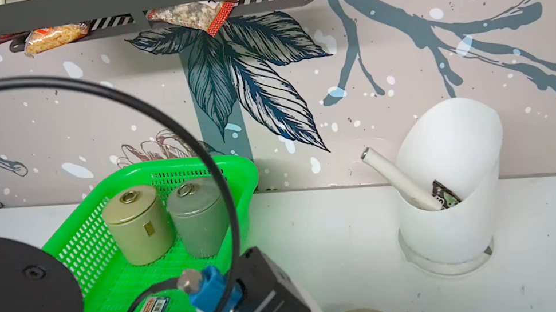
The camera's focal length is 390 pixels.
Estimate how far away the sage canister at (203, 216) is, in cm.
52.7
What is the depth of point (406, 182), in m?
0.45
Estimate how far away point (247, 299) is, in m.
0.15
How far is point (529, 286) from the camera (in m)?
0.45
